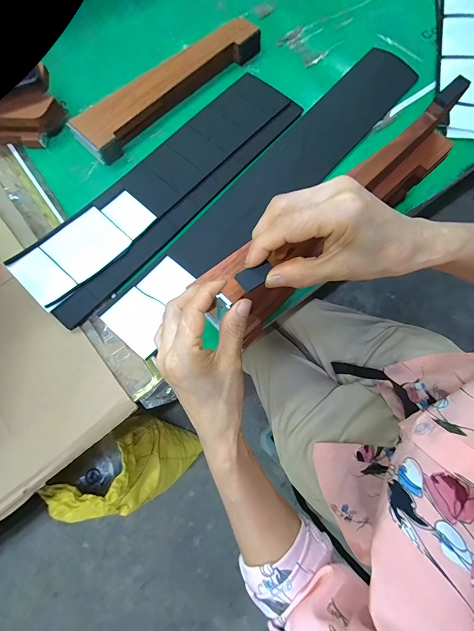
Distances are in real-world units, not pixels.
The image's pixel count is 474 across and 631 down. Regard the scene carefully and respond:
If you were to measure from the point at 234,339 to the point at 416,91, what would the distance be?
568mm

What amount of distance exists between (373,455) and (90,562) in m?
1.016

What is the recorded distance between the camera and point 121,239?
0.436 metres

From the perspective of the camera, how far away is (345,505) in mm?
415

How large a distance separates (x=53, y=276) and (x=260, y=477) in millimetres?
368

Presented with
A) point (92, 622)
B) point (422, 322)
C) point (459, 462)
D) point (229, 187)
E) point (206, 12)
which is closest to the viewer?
point (459, 462)

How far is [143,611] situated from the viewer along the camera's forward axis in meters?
0.901

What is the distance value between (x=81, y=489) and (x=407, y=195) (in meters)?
0.851

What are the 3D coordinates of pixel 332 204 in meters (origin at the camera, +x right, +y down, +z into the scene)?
(0.057, -0.066, 0.180)

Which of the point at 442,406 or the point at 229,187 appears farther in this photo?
the point at 229,187

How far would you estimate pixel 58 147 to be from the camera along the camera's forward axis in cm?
49.9

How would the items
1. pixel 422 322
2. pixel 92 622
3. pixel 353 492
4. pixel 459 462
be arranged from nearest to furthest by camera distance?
pixel 459 462
pixel 353 492
pixel 92 622
pixel 422 322

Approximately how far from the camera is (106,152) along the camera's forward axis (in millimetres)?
468

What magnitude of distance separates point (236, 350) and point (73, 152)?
479mm

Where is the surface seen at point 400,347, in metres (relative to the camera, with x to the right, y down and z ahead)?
(0.267, 0.052, 0.494)

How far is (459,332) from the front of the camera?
110.6 cm

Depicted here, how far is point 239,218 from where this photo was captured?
448 millimetres

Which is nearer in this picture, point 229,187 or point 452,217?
point 229,187

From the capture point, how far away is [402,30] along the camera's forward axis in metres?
0.543

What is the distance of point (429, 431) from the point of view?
0.220 m

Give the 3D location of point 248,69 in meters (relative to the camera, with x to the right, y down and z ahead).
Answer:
(0.020, -0.432, 0.530)

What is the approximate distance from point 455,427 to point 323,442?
28.5cm

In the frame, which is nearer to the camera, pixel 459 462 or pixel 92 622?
pixel 459 462
